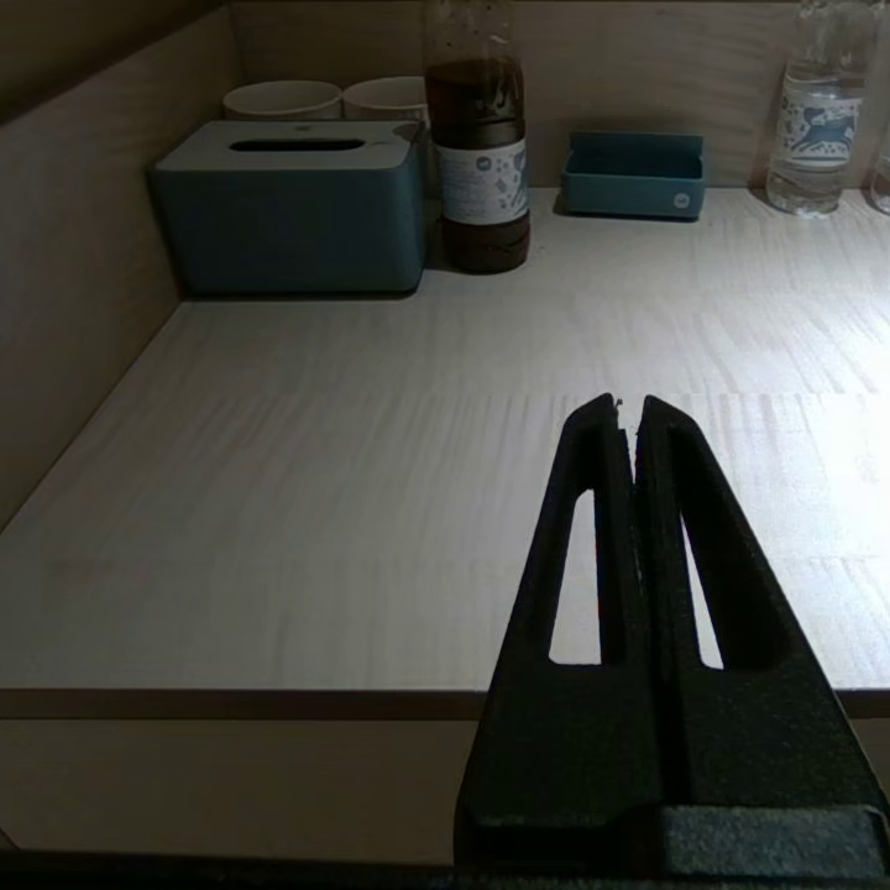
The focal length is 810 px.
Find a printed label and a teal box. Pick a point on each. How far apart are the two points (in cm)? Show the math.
Printed label: at (480, 171), depth ≈ 53.8 cm
Teal box: at (287, 195), depth ≈ 50.9 cm
Difference in the image plane ≈ 12.2 cm
Depth difference = 53.8 − 50.9 = 2.9 cm
Distance = √(difference in the image plane² + depth difference²) = √(12.2² + 2.9²) = 12.5 cm
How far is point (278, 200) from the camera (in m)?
0.511
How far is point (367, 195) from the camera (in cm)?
51.0
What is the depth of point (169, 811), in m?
0.365
